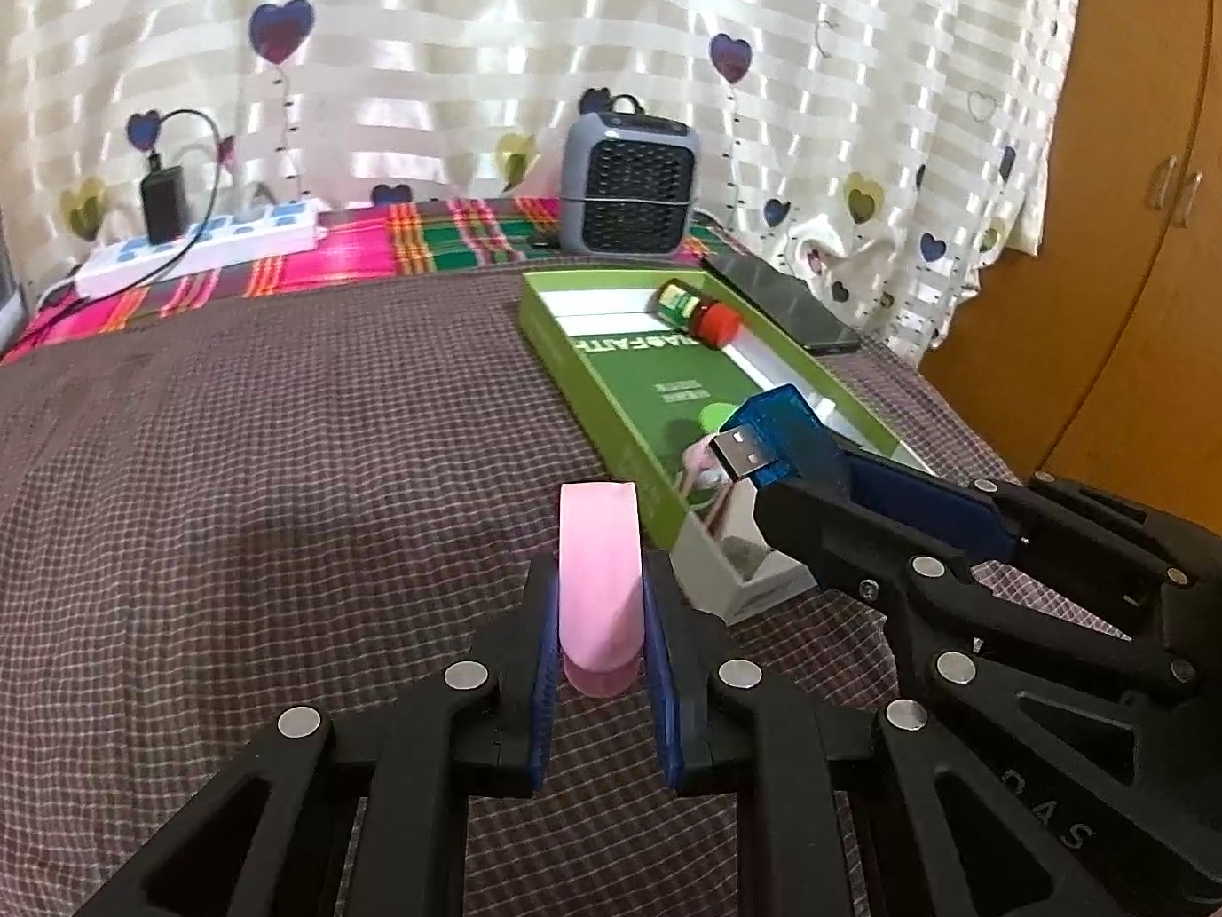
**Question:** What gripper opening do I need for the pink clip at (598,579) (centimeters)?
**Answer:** Looks like 1.6cm.

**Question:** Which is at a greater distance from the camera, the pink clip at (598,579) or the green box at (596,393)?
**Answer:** The green box is further away.

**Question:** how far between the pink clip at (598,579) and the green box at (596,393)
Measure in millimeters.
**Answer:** That's roughly 163mm.

